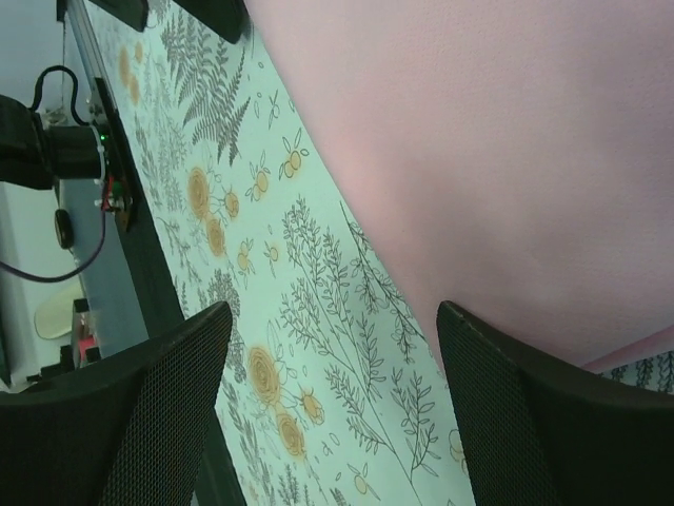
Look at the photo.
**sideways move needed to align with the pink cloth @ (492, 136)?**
Right by 46 millimetres

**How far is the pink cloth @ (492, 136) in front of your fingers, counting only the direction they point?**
23 millimetres

